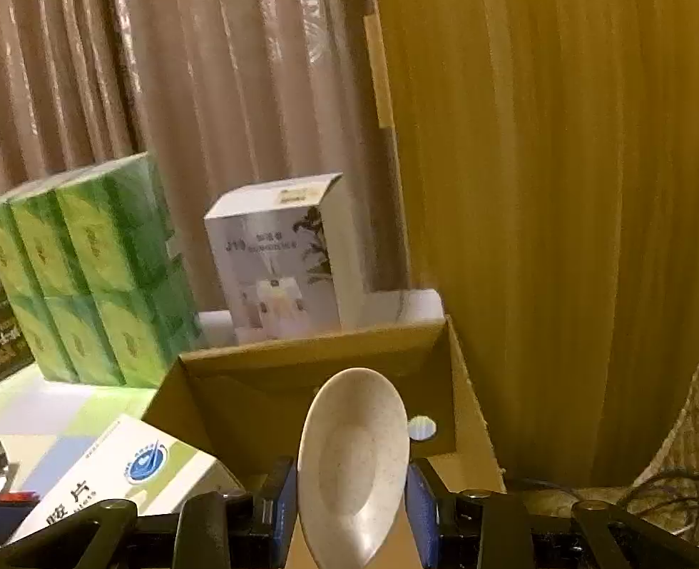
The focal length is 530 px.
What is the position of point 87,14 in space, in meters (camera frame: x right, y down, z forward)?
(-0.764, -0.819, 1.301)

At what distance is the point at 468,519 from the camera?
0.314 ft

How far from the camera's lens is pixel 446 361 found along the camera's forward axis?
1.283 feet

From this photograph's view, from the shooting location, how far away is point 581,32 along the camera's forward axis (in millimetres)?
581

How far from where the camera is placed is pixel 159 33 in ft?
4.59

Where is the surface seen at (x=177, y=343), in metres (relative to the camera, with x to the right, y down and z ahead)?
(-0.201, 0.066, 0.598)

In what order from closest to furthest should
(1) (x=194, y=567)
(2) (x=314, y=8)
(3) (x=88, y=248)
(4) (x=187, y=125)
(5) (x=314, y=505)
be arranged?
(1) (x=194, y=567)
(5) (x=314, y=505)
(3) (x=88, y=248)
(2) (x=314, y=8)
(4) (x=187, y=125)

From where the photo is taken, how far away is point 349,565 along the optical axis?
4.67 inches

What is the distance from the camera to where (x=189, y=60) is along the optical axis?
4.735ft

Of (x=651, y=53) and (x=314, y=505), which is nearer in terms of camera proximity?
(x=314, y=505)

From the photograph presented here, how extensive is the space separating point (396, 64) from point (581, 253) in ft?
1.17

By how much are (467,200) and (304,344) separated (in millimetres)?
381

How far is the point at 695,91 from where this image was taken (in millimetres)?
591

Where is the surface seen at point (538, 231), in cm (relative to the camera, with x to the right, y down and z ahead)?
(25.5, -7.5, 69.3)

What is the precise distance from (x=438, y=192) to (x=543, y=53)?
23.2cm

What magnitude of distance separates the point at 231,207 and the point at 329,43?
953mm

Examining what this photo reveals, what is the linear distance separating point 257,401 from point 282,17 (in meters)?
1.26

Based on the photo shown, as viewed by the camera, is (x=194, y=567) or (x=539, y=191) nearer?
(x=194, y=567)

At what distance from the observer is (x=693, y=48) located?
566 millimetres

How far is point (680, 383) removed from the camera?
775mm

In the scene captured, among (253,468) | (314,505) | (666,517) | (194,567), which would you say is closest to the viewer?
(194,567)

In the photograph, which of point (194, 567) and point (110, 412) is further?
point (110, 412)

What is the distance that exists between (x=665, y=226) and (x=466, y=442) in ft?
1.72
